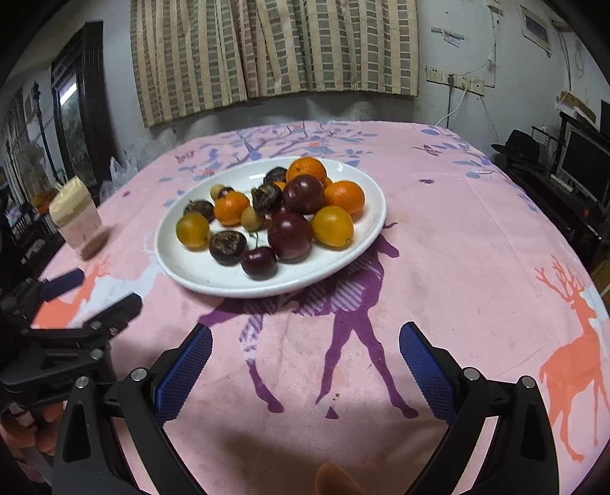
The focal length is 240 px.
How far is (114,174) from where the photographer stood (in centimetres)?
96.0

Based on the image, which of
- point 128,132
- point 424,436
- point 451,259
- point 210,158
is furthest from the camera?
point 128,132

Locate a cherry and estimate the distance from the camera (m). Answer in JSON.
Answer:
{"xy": [259, 262], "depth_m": 0.189}

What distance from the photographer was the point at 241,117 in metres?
1.014

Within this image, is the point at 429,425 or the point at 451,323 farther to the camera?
the point at 451,323

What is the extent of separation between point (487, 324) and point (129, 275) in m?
0.374

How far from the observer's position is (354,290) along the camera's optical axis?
0.190 m

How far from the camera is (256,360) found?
0.501ft

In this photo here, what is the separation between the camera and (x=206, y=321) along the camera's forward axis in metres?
0.178

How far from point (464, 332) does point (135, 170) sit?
1.478m

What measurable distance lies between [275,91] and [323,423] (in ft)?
3.692

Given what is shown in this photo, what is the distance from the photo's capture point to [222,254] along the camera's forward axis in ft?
0.677

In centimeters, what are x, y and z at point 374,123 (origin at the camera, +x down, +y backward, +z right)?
(-39.9, -58.6, 19.9)

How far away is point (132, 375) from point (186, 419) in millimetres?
91

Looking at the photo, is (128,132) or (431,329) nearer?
(431,329)

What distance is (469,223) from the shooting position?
23.8 cm

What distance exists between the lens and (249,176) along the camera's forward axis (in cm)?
33.4

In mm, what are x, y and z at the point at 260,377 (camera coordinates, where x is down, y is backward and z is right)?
(80, -143, -31)
